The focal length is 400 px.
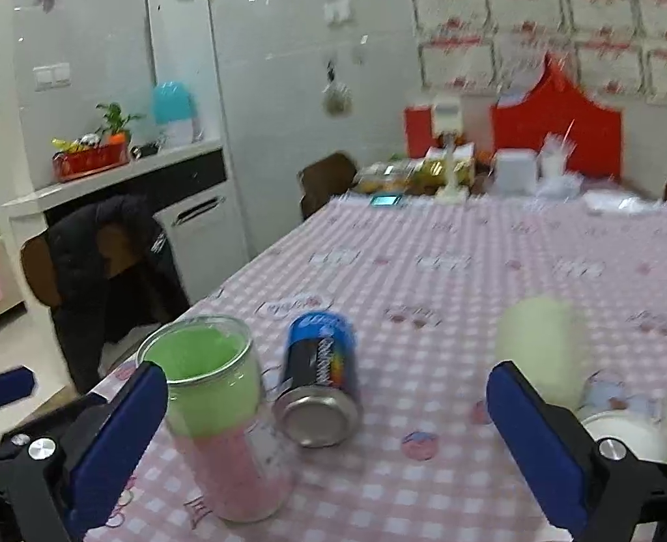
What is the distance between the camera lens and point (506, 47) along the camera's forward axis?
109.3 cm

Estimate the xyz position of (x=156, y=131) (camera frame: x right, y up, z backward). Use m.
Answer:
(-0.761, 0.592, -1.537)

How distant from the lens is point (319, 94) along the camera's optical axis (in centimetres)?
140.0

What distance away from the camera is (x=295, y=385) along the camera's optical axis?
0.907 ft

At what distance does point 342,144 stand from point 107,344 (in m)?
1.07

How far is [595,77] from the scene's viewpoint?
1.01m

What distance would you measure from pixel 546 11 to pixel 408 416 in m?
1.33

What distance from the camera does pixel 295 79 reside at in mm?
1405

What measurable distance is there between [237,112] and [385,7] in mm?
741

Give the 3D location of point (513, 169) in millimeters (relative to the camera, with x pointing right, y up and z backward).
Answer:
(440, 242, -890)

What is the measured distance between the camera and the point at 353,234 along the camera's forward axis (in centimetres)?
74.1

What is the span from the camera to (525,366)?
257mm

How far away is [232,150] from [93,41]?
0.79m

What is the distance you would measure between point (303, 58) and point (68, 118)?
929mm

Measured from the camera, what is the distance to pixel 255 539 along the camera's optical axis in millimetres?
222

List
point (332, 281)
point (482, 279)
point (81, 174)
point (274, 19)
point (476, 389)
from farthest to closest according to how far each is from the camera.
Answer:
1. point (274, 19)
2. point (81, 174)
3. point (332, 281)
4. point (482, 279)
5. point (476, 389)

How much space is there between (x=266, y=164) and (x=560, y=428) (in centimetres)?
163.1

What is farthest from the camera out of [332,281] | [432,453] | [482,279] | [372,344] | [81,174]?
[81,174]

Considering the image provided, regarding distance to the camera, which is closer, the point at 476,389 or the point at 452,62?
the point at 476,389

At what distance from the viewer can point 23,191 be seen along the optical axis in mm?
1064

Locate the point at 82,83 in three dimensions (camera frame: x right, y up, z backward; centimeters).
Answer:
(-98.1, 72.3, -122.4)

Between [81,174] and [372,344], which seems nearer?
[372,344]
